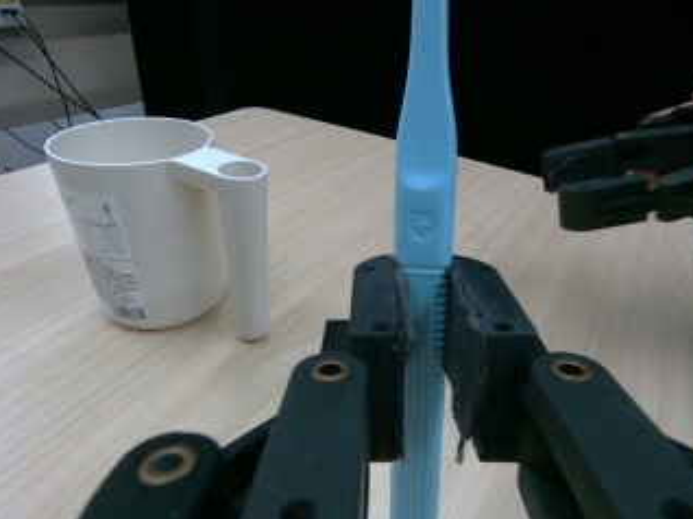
Suppose I flip the picture like a mirror. Where does the mug at (x=164, y=195) land relative to the blue toothbrush at (x=426, y=134): left or right? Answer in JSON.
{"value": "right"}
If a sheet were pulled sideways across the picture so it covered the mug at (x=164, y=195) before the blue toothbrush at (x=426, y=134), which side would it come from, right or left? Answer in JSON.
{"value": "left"}
In a camera frame with z pointing forward, is the z-offset from the blue toothbrush at (x=426, y=134) to the mug at (x=164, y=195) negative or positive? Answer in JSON.
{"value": "positive"}
